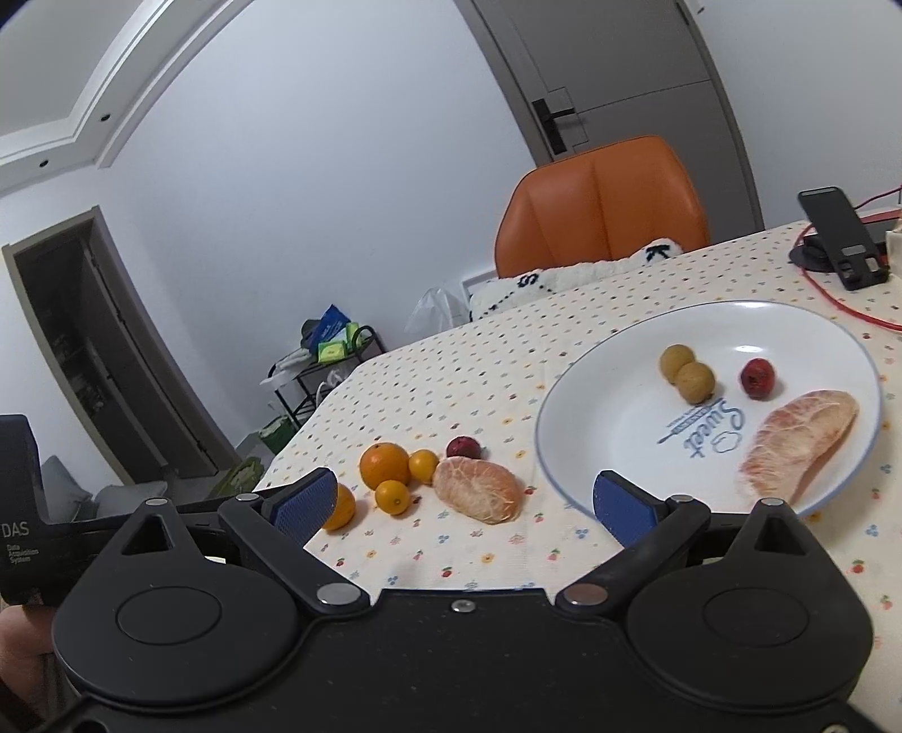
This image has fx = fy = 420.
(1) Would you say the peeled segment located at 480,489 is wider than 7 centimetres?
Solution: No
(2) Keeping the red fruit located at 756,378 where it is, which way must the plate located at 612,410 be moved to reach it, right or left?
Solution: Right
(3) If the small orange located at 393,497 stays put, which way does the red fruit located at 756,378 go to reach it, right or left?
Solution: Left
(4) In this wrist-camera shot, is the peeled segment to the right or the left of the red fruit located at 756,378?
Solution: Left
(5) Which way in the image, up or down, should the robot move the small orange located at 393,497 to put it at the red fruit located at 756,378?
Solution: Up
